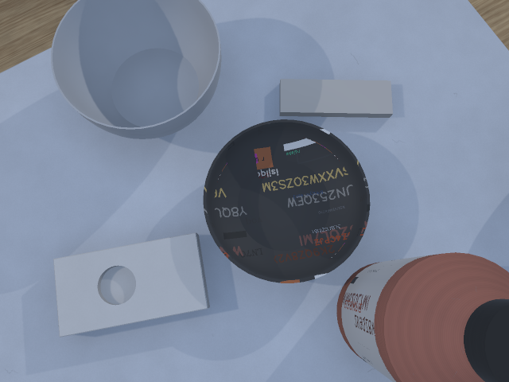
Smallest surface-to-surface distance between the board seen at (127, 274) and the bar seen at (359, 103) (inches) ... 4
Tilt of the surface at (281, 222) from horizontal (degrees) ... 0
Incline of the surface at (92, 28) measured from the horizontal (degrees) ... 75
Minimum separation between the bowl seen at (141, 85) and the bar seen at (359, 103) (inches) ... 2
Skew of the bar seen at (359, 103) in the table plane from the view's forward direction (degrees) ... 90
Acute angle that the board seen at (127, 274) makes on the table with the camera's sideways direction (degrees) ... 11
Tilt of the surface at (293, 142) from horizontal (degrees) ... 38
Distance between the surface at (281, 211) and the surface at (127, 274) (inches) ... 4
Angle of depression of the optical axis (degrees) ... 78
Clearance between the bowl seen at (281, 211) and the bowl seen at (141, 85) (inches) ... 1
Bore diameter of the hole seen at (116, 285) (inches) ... 1
